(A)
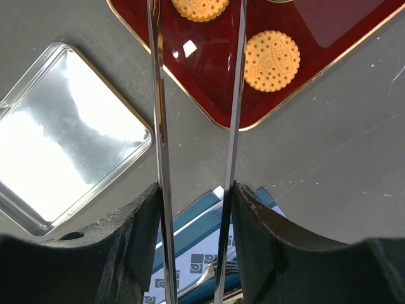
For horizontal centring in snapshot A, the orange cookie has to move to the left.
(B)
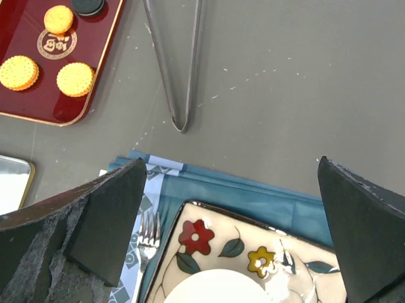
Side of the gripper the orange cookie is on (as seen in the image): left
